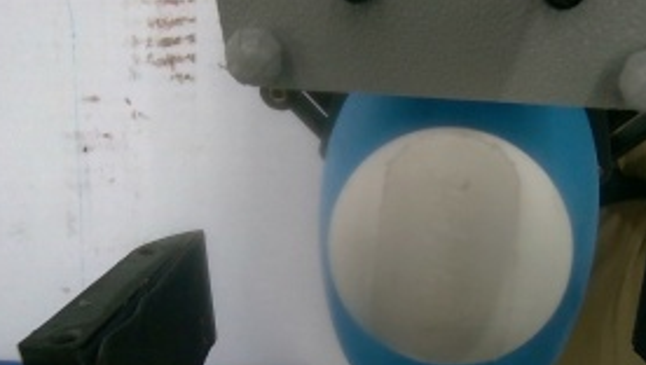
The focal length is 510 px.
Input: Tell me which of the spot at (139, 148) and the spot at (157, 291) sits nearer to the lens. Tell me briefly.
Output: The spot at (157, 291) is nearer the lens.
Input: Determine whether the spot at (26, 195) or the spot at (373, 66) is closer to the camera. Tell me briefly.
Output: That would be the spot at (373, 66).
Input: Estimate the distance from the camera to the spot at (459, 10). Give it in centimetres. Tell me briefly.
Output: Somewhere near 6.2 centimetres.
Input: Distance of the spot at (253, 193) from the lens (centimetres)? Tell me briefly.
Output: About 32.5 centimetres from the camera.
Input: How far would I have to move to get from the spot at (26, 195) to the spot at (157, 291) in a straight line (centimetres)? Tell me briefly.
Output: That's roughly 31.0 centimetres.
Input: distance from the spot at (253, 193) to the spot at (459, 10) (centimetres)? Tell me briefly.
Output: 27.1 centimetres or so.
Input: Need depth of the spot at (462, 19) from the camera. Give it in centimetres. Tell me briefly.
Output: That's 6.3 centimetres.
